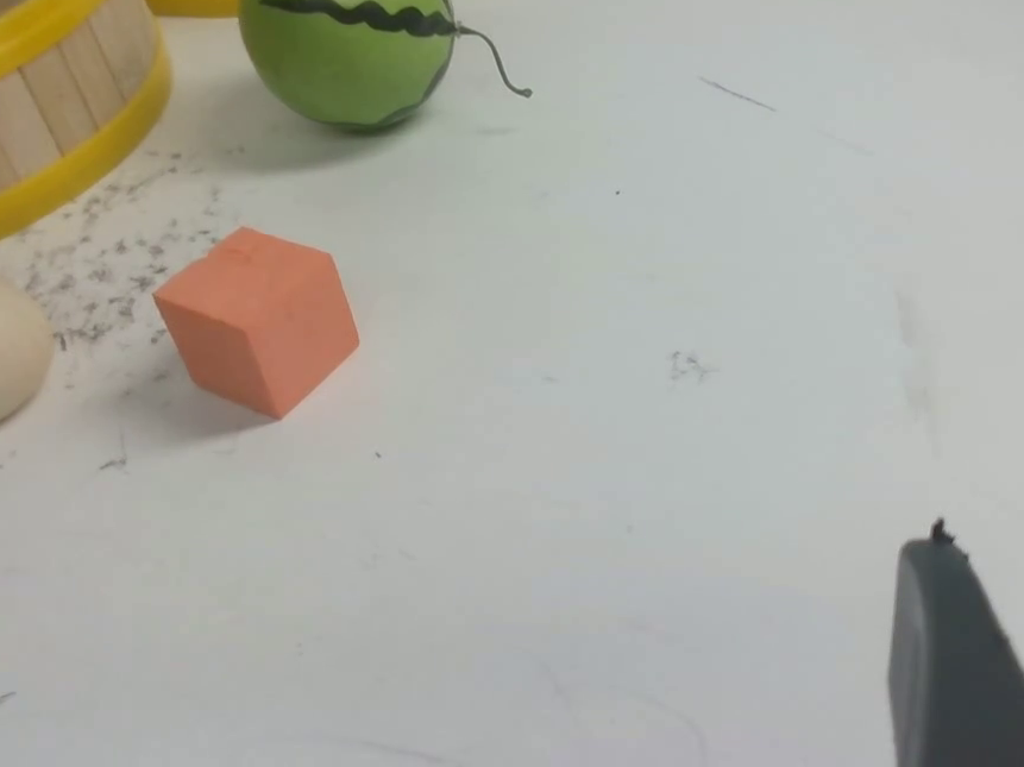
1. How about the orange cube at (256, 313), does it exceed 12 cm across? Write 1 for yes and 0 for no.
0
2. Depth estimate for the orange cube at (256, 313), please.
29.2 cm
